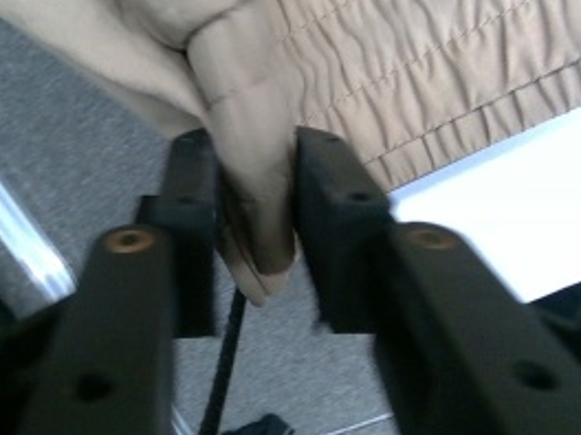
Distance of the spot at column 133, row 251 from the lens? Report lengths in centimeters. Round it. It's roughly 7 centimeters from the lens.
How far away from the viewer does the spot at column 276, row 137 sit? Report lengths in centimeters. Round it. The camera is 10 centimeters from the spot at column 276, row 137.
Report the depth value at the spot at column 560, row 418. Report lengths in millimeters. The spot at column 560, row 418 sits about 50 millimeters away.
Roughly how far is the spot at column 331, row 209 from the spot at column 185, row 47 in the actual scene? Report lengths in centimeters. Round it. Best guess: 5 centimeters.
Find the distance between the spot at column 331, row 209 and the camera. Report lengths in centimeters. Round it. The depth is 8 centimeters.
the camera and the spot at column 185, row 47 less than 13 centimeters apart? Yep.
